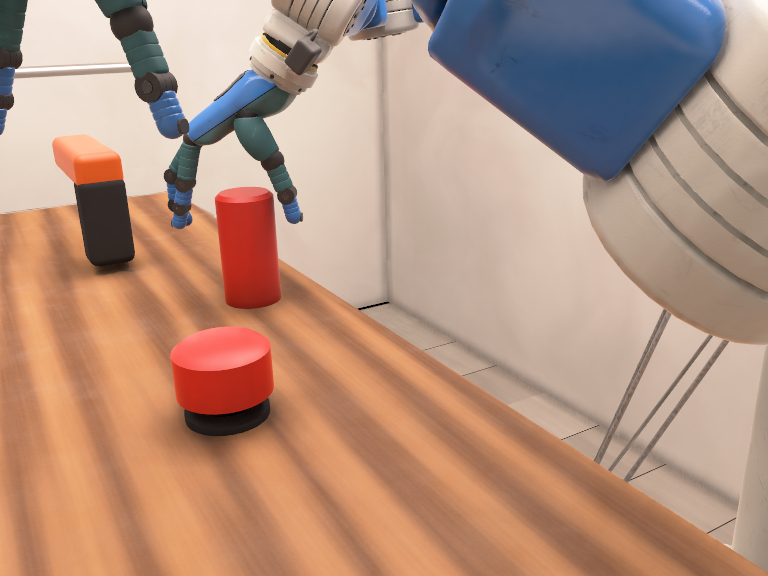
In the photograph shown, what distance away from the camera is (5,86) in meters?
0.426

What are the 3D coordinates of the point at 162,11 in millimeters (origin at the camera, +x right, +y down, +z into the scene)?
(-656, -819, 2180)

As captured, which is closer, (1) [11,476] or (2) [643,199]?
(2) [643,199]

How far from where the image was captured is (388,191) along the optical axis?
2.728 m

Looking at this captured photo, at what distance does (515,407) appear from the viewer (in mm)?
2089

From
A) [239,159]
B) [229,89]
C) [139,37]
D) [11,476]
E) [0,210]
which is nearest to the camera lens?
[139,37]

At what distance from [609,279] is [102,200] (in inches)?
53.90

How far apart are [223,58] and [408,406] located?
202.1cm

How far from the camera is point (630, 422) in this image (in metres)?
1.887

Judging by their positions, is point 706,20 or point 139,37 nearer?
point 706,20

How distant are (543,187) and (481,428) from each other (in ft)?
5.202

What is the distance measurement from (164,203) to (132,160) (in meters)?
1.210

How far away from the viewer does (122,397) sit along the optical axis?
554 mm

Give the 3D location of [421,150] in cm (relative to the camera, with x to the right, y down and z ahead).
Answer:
(12.7, -46.4, 248.2)

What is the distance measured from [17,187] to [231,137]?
65.5cm

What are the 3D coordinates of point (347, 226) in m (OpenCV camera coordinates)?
(-0.135, -0.227, 2.712)

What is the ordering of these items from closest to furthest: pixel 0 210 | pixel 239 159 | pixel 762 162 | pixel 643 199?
pixel 762 162 → pixel 643 199 → pixel 0 210 → pixel 239 159

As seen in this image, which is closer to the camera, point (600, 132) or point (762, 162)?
point (762, 162)

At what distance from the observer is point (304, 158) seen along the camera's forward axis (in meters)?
2.547

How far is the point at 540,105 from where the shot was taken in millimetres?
240

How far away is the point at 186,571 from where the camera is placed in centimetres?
37.6

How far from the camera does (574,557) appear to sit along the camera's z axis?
37.9 centimetres

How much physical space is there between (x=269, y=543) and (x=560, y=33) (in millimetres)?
297
